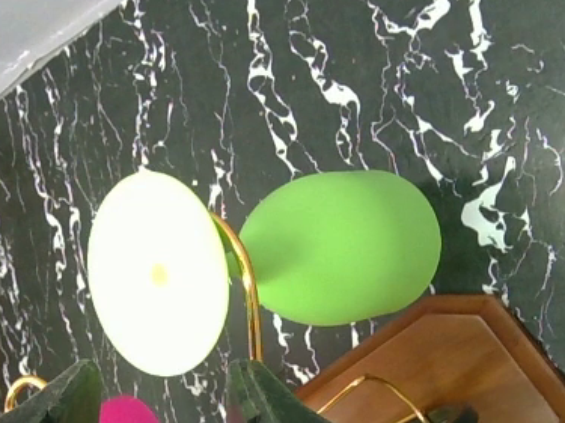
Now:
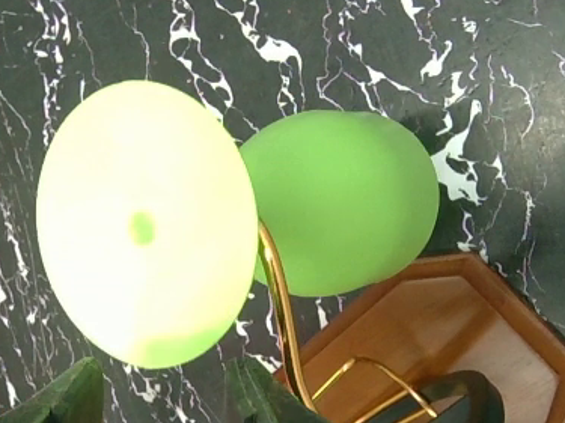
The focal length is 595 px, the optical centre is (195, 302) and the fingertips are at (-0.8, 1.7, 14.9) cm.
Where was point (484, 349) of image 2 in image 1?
[494, 386]
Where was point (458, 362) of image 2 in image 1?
[469, 394]
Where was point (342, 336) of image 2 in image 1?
[369, 357]
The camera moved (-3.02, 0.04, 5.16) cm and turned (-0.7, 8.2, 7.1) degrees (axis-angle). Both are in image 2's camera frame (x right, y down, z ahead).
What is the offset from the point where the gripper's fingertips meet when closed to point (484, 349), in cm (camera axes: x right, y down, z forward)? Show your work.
Match in image 1: (494, 386)
Lens distortion: small
Corrected for the turn = (494, 386) rotated by (0.7, -8.2, -7.1) degrees = (401, 344)
Parallax in x = 401 - 484 = -83 px
Pixels from centre = 401 - 195 = 206 px
Depth = (focal length × move right - pixels from centre × move ahead) / parallax = (595 × (-3.02) - 206 × 5.16) / (-83) = (-1796.9 - 1062.96) / (-83) = -2859.86 / (-83) = 34.5 cm
Right of the camera ≈ 16.9 cm
Down from the camera ≈ 2.8 cm
Offset = (right, down, depth) - fingertips = (16.9, 2.8, 34.5) - (-0.8, 1.7, 14.9) = (17.7, 1.1, 19.6) cm
Between the fingers? no
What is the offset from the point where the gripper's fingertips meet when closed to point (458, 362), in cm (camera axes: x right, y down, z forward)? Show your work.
Match in image 1: (469, 394)
Lens distortion: small
Corrected for the turn = (469, 394) rotated by (0.7, -8.2, -7.1) degrees = (380, 354)
Parallax in x = 380 - 458 = -78 px
Pixels from centre = 380 - 195 = 185 px
Depth = (focal length × move right - pixels from centre × move ahead) / parallax = (595 × (-3.02) - 185 × 5.16) / (-78) = (-1796.9 - 954.6) / (-78) = -2751.5 / (-78) = 35.3 cm
Right of the camera ≈ 15.8 cm
Down from the camera ≈ 3.6 cm
Offset = (right, down, depth) - fingertips = (15.8, 3.6, 35.3) - (-0.8, 1.7, 14.9) = (16.6, 1.9, 20.4) cm
Between the fingers? no
